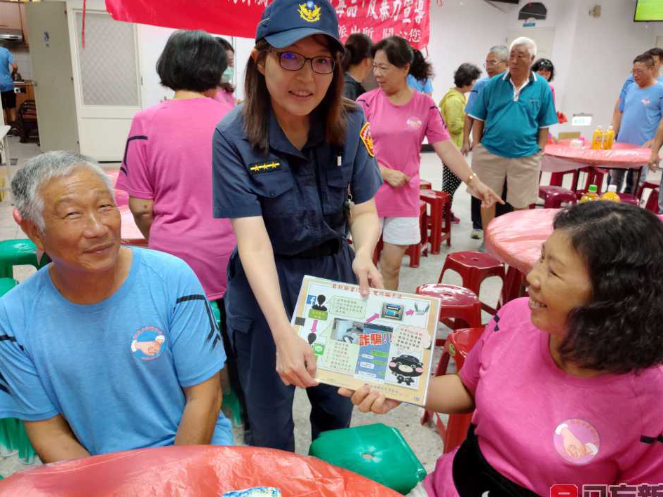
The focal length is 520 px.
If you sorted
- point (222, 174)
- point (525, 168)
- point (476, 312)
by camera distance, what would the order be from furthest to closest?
point (525, 168)
point (476, 312)
point (222, 174)

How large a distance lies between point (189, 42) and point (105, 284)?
1.23 m

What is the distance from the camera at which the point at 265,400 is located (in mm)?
1654

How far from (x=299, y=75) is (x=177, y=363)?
0.79 m

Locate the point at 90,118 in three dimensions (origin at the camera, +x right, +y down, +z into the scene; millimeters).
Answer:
(-3712, -2014, 7865)

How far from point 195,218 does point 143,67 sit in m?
6.87

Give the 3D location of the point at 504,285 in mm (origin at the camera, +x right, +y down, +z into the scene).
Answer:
(1068, 228, 3197)

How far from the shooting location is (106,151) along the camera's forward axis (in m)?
8.15

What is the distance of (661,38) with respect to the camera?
32.6 ft

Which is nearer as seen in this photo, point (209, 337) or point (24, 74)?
point (209, 337)

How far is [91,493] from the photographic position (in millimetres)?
969

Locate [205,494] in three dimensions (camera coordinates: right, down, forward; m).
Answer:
(-0.24, 0.47, 0.99)

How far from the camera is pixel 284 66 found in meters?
1.28

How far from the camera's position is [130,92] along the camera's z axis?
8032 millimetres

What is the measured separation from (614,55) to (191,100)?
1077 cm

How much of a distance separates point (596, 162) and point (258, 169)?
173 inches

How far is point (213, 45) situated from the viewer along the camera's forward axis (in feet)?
6.86

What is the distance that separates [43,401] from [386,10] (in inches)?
189

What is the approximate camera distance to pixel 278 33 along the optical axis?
1.23 m

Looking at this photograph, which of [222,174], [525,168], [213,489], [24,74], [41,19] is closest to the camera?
[213,489]

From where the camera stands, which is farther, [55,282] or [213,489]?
[55,282]

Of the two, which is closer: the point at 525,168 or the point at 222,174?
the point at 222,174

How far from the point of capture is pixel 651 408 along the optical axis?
1.02m
